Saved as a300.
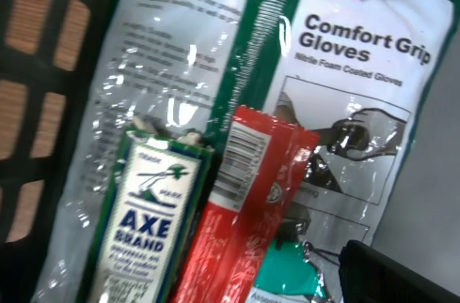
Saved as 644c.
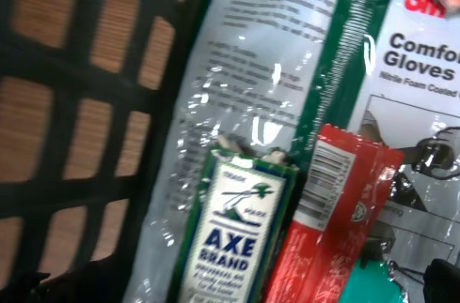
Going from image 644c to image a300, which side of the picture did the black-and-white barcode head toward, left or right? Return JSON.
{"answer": "left"}
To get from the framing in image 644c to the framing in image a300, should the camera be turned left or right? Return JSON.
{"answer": "right"}
